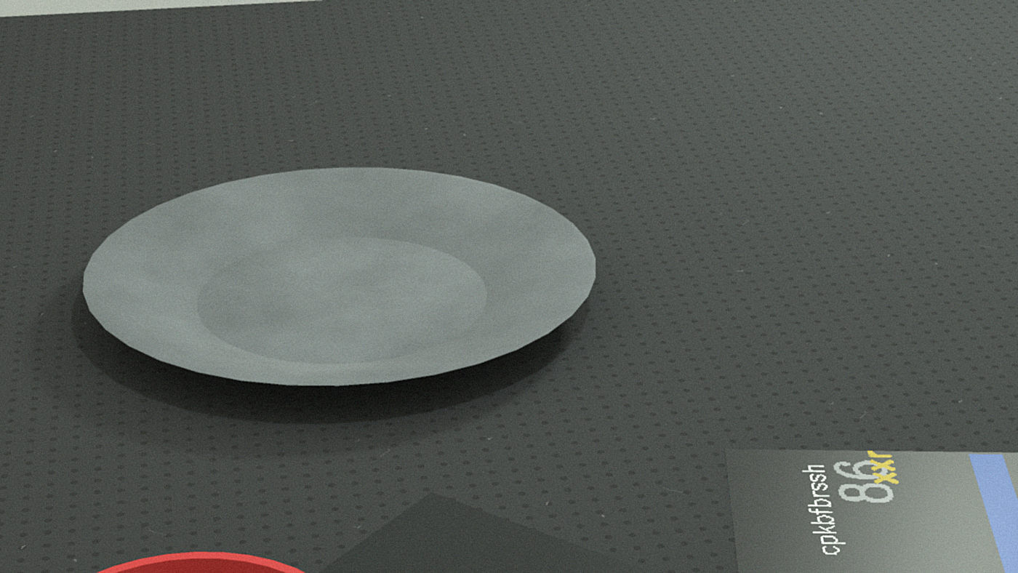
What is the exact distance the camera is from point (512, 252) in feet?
3.167

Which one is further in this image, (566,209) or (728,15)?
(728,15)

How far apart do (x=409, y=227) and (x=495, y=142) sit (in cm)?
12.5

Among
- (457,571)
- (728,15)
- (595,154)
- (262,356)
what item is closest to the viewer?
(457,571)

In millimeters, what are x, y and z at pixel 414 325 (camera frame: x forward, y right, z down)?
(917, -39, 16)

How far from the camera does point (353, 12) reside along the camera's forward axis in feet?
4.231

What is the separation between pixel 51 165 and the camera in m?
1.084

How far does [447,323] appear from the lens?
91.8cm

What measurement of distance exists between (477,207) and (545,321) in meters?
0.123

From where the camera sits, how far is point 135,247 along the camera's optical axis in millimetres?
959

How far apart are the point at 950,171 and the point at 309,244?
314mm

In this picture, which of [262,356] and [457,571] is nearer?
[457,571]

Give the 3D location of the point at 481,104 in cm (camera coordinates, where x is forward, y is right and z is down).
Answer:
(115.6, -1.4, -9.4)

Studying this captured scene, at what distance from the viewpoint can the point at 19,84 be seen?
1.185 metres

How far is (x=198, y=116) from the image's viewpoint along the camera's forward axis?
3.745 feet

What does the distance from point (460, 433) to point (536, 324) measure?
0.223ft

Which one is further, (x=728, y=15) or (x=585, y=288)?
(x=728, y=15)

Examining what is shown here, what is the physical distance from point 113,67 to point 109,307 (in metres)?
0.334

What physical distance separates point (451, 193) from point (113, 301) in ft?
0.576

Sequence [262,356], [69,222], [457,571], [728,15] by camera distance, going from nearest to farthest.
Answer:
[457,571], [262,356], [69,222], [728,15]

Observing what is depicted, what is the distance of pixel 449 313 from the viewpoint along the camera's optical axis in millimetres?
926

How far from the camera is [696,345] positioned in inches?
35.74

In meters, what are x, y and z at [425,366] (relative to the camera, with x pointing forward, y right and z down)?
(0.859, -0.032, 0.031)
